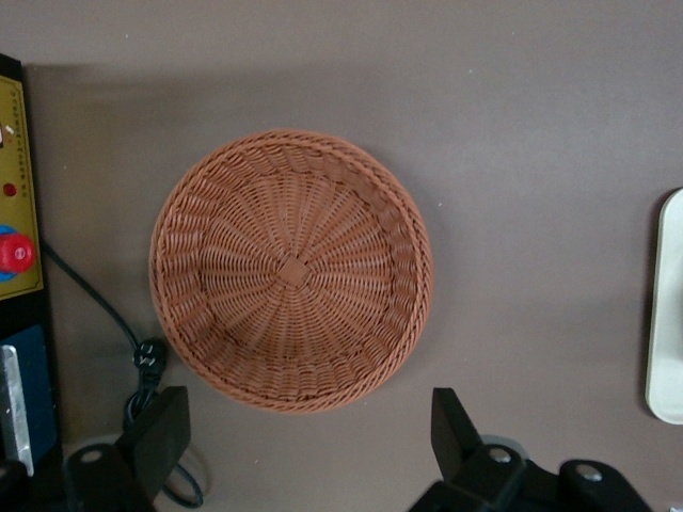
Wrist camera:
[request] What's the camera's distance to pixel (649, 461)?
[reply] 48.1 cm
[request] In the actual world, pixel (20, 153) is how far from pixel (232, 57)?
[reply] 25.3 cm
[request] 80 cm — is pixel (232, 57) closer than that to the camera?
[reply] yes
